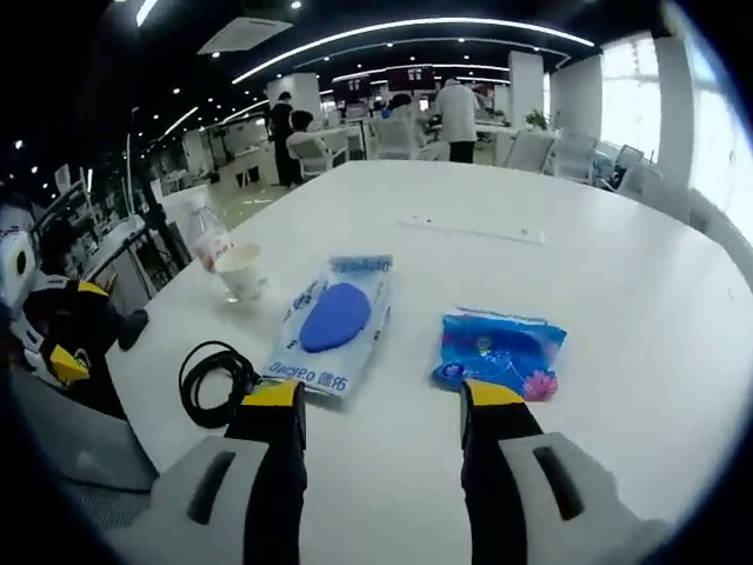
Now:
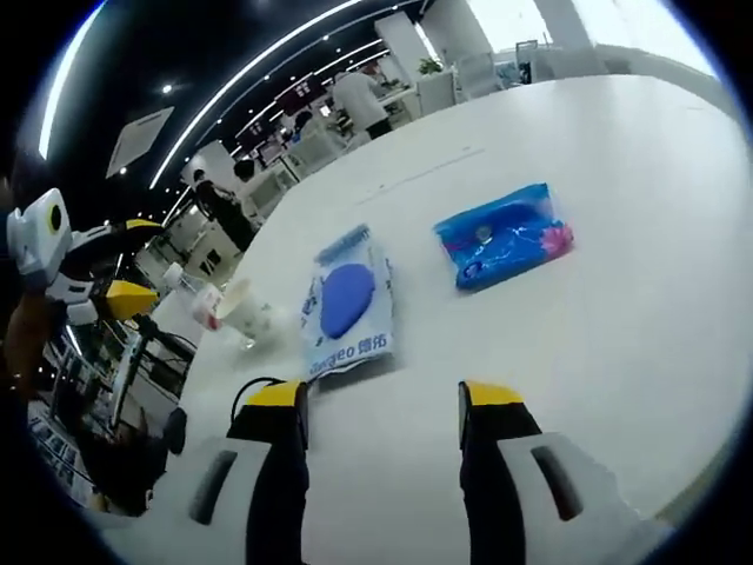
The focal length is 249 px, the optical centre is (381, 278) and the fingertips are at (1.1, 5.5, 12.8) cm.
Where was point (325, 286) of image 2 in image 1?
[325, 293]
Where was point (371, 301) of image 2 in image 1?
[353, 339]
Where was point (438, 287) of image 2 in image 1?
[416, 364]
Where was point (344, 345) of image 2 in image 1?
[308, 365]
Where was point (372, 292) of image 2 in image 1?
[359, 330]
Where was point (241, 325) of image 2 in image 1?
[233, 286]
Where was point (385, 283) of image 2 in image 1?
[374, 332]
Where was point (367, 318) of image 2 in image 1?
[342, 353]
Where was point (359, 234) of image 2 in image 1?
[380, 263]
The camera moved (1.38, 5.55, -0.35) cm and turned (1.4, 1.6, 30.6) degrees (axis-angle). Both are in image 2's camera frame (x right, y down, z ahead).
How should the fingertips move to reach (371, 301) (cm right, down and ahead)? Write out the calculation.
In image 1: (353, 339)
Lens distortion: small
Without the rotation = (353, 339) rotated by (-1.4, -1.6, -30.6) degrees = (383, 353)
Disparity in y = 353 − 301 = 52 px
Pixels from centre = 353 − 278 = 75 px
Depth = (focal length × move down − pixels from centre × move ahead) ÷ disparity = (249 × 5.55 − 75 × (-0.35)) ÷ 52 = (1381.95 − (-26.25)) ÷ 52 = 1408.2 ÷ 52 = 27.1 cm
Right of the camera = (x − centre x) × depth ÷ focal length = (371 − 381) × 27.1 ÷ 249 = -1.1 cm
Down from the camera = (y − centre y) × depth ÷ focal length = (301 − 278) × 27.1 ÷ 249 = 2.5 cm
From the fingertips = (right, down, depth) − fingertips = (-1.1, 2.5, 27.1) − (1.1, 5.5, 12.8) = (-2.2, -3.0, 14.3) cm
Would closing now pinch that exact spot? no
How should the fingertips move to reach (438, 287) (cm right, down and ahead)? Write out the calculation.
In image 1: (416, 364)
Lens distortion: small
Without the rotation = (416, 364) rotated by (-1.4, -1.6, -30.6) degrees = (450, 342)
Disparity in y = 342 − 287 = 55 px
Pixels from centre = 342 − 278 = 64 px
Depth = (focal length × move down − pixels from centre × move ahead) ÷ disparity = (249 × 5.55 − 64 × (-0.35)) ÷ 55 = (1381.95 − (-22.4)) ÷ 55 = 1404.35 ÷ 55 = 25.5 cm
Right of the camera ≈ 6.0 cm
Down from the camera ≈ 1.0 cm
From the fingertips = (right, down, depth) − fingertips = (6.0, 1.0, 25.5) − (1.1, 5.5, 12.8) = (4.9, -4.5, 12.7) cm
Would closing now pinch that exact spot? no
